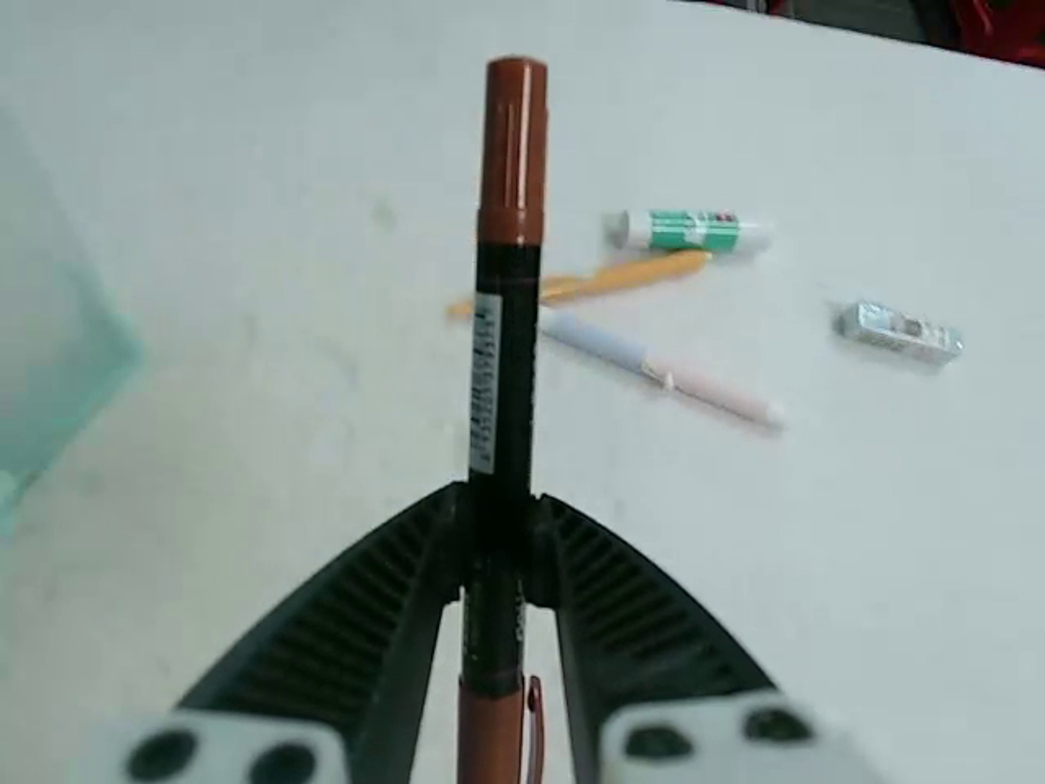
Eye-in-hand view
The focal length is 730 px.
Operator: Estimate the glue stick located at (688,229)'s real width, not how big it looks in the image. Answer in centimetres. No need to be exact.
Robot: About 2 centimetres across.
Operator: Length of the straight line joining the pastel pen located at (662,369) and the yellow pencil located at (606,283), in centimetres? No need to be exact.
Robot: It comes to 5 centimetres.
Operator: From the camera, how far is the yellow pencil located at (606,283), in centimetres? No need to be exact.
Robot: Its depth is about 38 centimetres.
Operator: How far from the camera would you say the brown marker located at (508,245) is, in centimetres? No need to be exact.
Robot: Depth: 11 centimetres.
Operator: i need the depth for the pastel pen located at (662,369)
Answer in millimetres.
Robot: 364 millimetres.
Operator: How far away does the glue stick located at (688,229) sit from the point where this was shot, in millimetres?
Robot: Roughly 384 millimetres.
